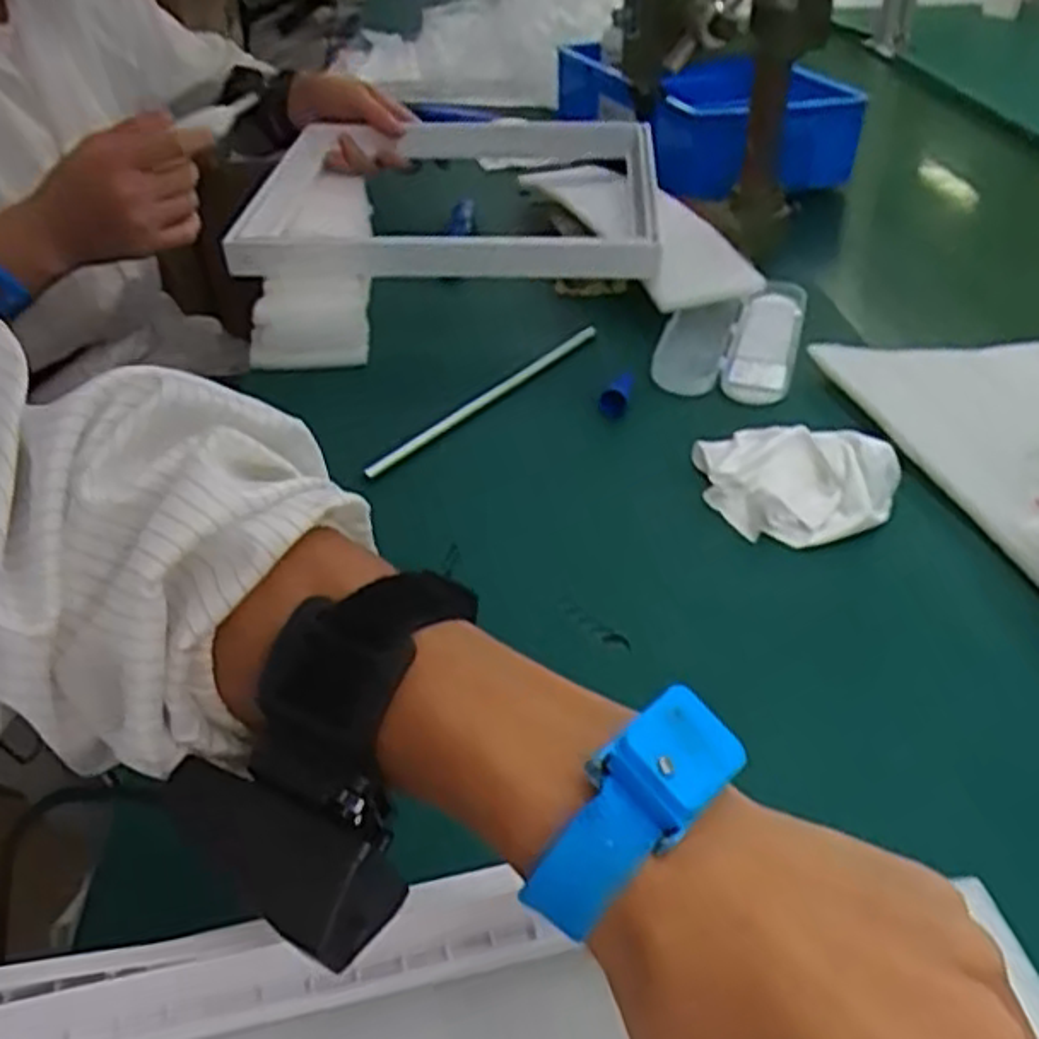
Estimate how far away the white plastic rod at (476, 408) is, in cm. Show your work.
Opposite edges: (364, 477), (595, 329)
Physical size ~ 18.3 cm
Size in pixels = sqrt((595 - 364)**2 + (477 - 329)**2) = 274 px
Focal length ~ 950 px
Distance = focal length * physical size / size in pixels = 950 * 18.3 / 274 = 63.4 cm
